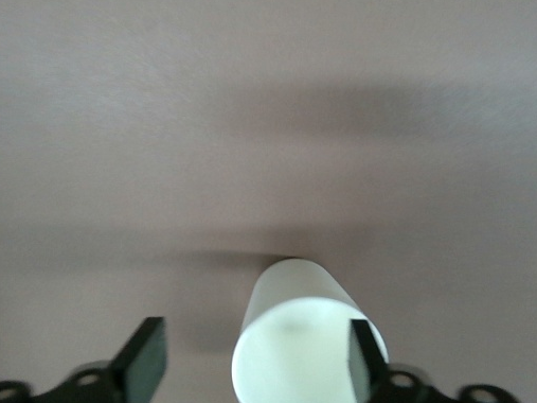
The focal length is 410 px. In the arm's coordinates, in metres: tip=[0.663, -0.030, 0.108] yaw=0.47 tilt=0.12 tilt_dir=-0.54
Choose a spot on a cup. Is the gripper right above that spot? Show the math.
Cup: at (300, 290)
Spot straight below the gripper: (255, 255)
Offset right in the image ~ 0.023 m
Offset up in the image ~ 0.004 m
Image right, in the arm's axes = (cos(yaw), sin(yaw)) = (cos(0.47), sin(0.47)) = (0.892, 0.453)
Image up, in the arm's axes = (-sin(yaw), cos(yaw)) = (-0.453, 0.892)
Move = offset right * image right + offset up * image up = 0.023 * (0.892, 0.453) + 0.004 * (-0.453, 0.892) = (0.019, 0.014) m
New position = tip + move = (0.663, -0.030) + (0.019, 0.014) = (0.682, -0.016) m
Length of the move = sqrt(0.019**2 + 0.014**2) = 0.024 m
Lined up (within 0.02 m)? 0.024 >= 0.02, so no
